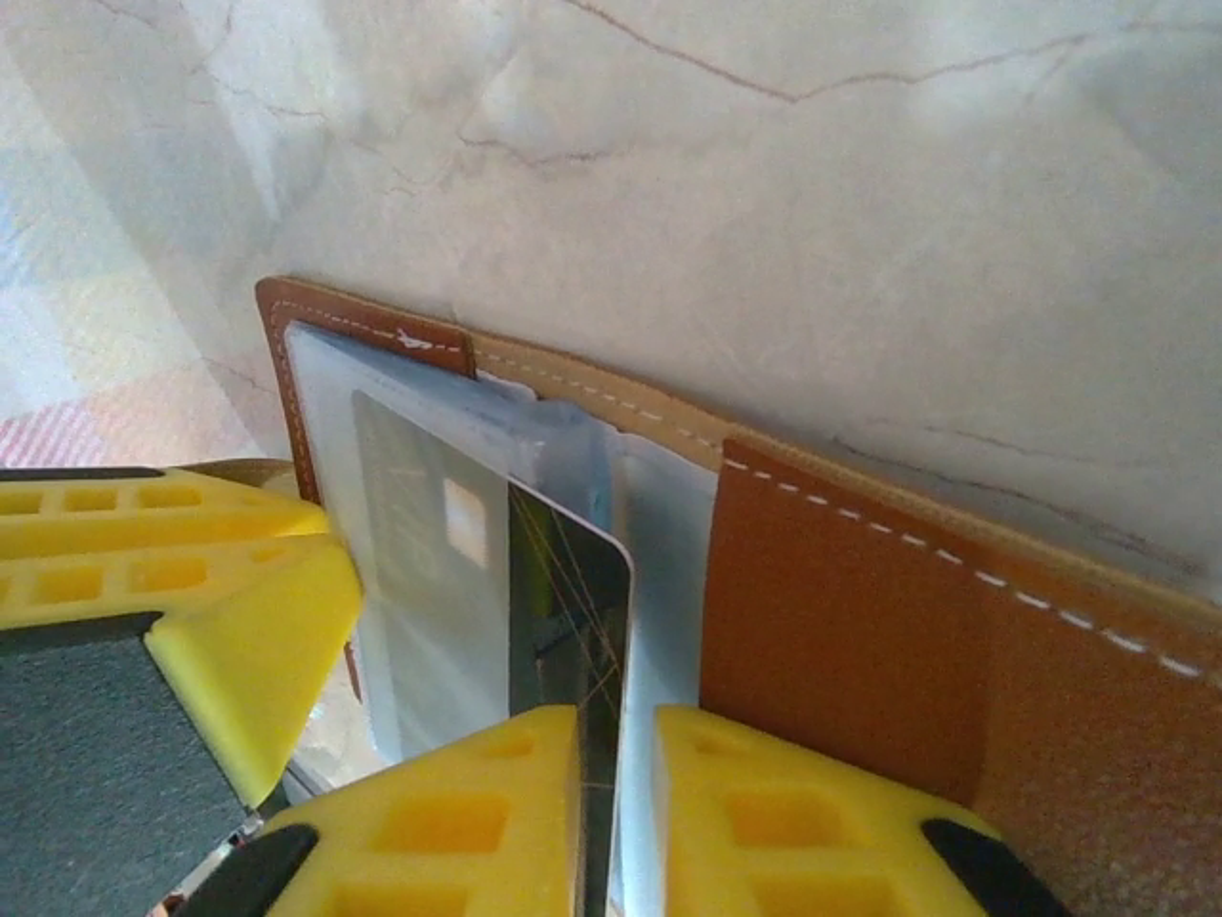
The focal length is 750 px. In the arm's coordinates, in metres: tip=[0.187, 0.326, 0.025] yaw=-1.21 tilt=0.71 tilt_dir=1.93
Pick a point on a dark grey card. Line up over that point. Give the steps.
Dark grey card: at (568, 623)
Spot straight below the gripper: (623, 735)
Error right in the picture ≈ -0.009 m
Error up in the picture ≈ 0.014 m
Picture right, in the arm's axes = (cos(yaw), sin(yaw)) = (cos(-1.21), sin(-1.21)) = (0.353, -0.936)
Picture up, in the arm's axes = (-sin(yaw), cos(yaw)) = (0.936, 0.353)
Move = error right · picture right + error up · picture up = -0.009 · (0.353, -0.936) + 0.014 · (0.936, 0.353) = (0.010, 0.013) m
New position = tip + move = (0.187, 0.326) + (0.010, 0.013) = (0.197, 0.339) m
Distance to move = √(0.010² + 0.013²) = 0.016 m
Lined up before moving (within 0.02 m)? 0.016 < 0.02, so yes
